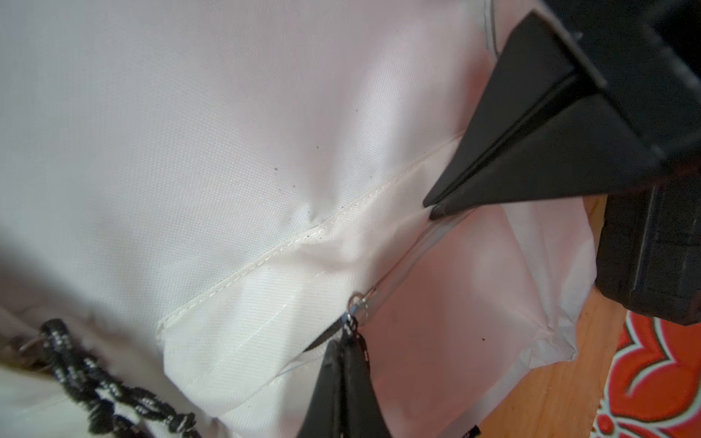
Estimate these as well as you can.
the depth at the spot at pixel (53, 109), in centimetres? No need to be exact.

Approximately 9 cm

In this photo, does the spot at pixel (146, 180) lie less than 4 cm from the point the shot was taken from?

No

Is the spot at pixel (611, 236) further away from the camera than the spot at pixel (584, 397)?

No

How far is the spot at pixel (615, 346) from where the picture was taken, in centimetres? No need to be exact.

Approximately 32 cm

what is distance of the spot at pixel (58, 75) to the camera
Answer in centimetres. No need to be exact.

Approximately 9 cm

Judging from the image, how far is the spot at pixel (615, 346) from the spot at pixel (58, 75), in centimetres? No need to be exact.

Approximately 55 cm

